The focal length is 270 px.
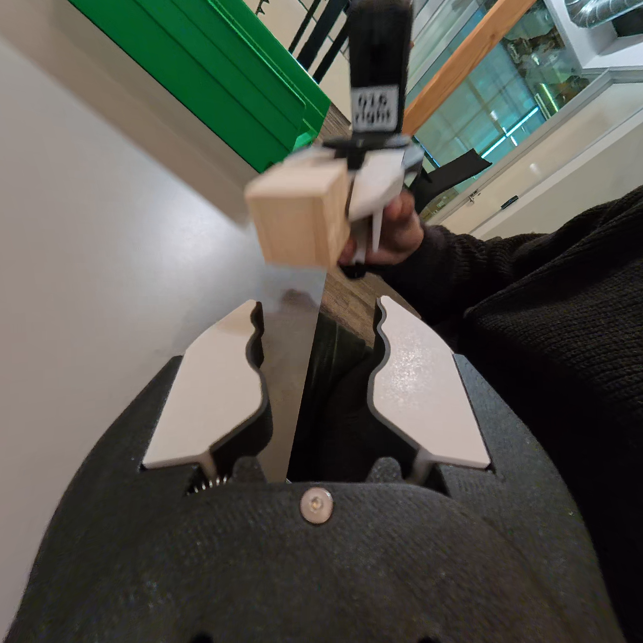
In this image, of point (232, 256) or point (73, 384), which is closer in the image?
point (73, 384)

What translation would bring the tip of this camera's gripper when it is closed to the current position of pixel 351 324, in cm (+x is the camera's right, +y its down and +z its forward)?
(19.2, 3.0, 157.6)

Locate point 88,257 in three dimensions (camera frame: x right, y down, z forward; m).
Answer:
(-0.140, -0.038, 0.162)

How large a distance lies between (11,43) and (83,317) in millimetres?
250

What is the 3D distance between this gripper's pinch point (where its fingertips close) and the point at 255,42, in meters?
0.524

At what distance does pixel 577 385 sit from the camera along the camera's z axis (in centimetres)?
19.0

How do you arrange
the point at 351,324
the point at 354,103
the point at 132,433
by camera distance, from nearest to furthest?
the point at 132,433
the point at 354,103
the point at 351,324

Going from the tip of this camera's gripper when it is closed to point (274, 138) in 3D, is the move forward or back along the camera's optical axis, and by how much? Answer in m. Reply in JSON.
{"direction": "forward", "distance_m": 0.191}

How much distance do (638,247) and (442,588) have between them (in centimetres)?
32.5

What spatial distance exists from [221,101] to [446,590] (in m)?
0.433

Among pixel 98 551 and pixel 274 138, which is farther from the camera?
pixel 274 138

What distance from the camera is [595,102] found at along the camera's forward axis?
8.932 feet

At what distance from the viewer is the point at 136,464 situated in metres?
0.060

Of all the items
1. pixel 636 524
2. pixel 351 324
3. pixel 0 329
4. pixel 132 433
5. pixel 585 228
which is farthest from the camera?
pixel 351 324

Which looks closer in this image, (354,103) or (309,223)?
(309,223)

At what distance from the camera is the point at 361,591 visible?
0.040 meters

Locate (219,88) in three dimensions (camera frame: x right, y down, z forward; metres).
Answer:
(-0.118, -0.269, 0.311)

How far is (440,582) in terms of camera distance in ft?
0.134

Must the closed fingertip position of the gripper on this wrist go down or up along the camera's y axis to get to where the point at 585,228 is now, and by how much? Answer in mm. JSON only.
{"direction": "up", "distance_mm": 92}

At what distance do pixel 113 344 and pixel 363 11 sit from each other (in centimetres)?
26.7

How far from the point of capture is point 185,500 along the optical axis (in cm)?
5.1

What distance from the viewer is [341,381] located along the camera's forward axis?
12.30 inches

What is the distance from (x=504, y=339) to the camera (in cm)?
25.6

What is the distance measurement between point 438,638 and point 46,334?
0.179 m

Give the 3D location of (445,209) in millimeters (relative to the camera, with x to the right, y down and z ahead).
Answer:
(1693, -1532, 3690)

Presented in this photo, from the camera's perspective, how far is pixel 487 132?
461.4cm
